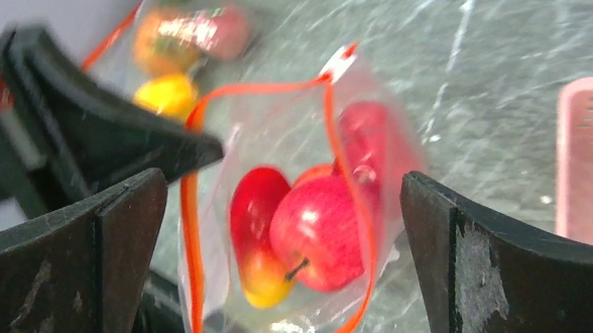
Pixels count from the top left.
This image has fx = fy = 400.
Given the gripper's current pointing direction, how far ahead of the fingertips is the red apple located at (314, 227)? 3.2 cm
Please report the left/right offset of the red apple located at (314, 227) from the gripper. 1.3 cm to the right
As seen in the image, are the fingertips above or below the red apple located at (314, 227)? above
